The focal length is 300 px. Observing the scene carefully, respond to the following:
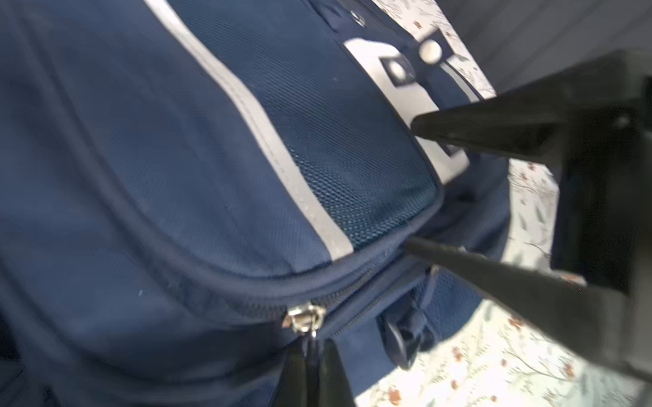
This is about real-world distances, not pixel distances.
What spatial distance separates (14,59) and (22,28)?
1.2 cm

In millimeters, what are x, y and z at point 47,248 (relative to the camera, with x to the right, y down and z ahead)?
(-83, 12, 86)

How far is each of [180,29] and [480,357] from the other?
0.35 metres

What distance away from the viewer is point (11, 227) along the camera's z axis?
85 millimetres

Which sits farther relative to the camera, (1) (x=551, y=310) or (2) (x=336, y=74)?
(2) (x=336, y=74)

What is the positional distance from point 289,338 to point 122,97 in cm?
10.0

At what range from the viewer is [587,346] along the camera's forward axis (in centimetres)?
9.7

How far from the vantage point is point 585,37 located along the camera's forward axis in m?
0.48

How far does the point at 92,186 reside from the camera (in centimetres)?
8.7

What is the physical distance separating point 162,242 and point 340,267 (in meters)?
0.05

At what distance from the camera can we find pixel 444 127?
14.3cm

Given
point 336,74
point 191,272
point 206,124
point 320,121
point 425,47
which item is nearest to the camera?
point 191,272

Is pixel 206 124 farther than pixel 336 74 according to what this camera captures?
No

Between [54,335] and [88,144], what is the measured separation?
5.2cm

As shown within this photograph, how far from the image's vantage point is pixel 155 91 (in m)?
0.10

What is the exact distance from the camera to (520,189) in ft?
1.49

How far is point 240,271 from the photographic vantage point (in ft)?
0.28

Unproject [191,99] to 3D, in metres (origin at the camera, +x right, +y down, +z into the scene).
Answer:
(-0.049, -0.036, 0.106)

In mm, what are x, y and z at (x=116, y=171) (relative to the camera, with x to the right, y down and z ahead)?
(-62, -9, 86)

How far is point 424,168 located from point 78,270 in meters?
0.15

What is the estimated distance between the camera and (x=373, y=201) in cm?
12.9

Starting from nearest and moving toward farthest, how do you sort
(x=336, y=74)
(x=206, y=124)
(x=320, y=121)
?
(x=206, y=124)
(x=320, y=121)
(x=336, y=74)
